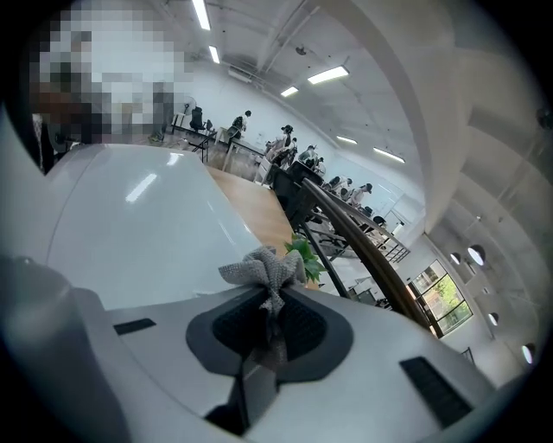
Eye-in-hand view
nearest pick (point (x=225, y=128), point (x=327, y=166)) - Point (x=225, y=128)
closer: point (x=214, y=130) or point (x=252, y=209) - Point (x=252, y=209)
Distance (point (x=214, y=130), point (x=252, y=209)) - 5.60 m
